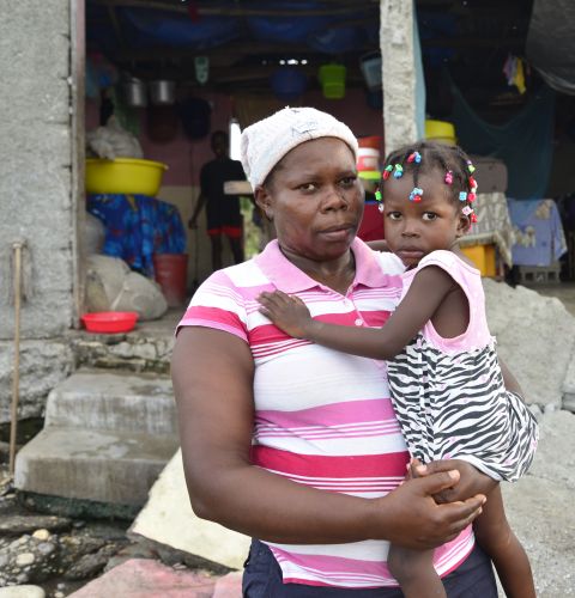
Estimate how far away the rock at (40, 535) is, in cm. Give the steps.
Edges: (33, 532), (50, 536)
Real span ≈ 10.1 cm
Span in the image = √((50 − 33)² + (536 − 532)²) = 17 px
Focal length ≈ 680 px
Distance = focal length × real span / span in the image = 680 × 10.1 / 17 = 404.0 cm
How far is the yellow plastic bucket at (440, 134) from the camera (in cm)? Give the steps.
Edges: (424, 128), (456, 135)
Real span ≈ 26.7 cm
Span in the image = √((456 − 424)² + (135 − 128)²) = 33 px
Distance = focal length × real span / span in the image = 680 × 26.7 / 33 = 550.2 cm
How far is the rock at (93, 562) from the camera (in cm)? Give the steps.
Edges: (64, 579), (116, 546)
Real span ≈ 33.4 cm
Span in the image = √((116 − 64)² + (579 − 546)²) = 62 px
Distance = focal length × real span / span in the image = 680 × 33.4 / 62 = 366.3 cm
